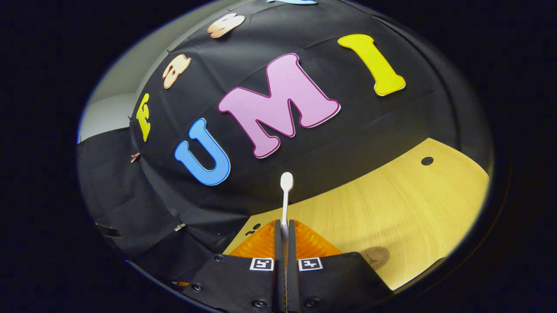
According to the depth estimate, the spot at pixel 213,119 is nineteen inches from the camera.
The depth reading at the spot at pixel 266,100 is seventeen inches.
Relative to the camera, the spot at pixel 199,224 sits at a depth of thirty-two inches.
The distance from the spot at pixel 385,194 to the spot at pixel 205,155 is twenty-nine inches.
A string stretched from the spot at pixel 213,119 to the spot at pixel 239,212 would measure twenty-five inches.
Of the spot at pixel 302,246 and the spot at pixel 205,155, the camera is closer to the spot at pixel 302,246.
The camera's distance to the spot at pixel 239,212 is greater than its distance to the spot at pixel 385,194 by seventeen inches.
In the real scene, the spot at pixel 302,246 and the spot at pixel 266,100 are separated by eighteen inches, point to point.
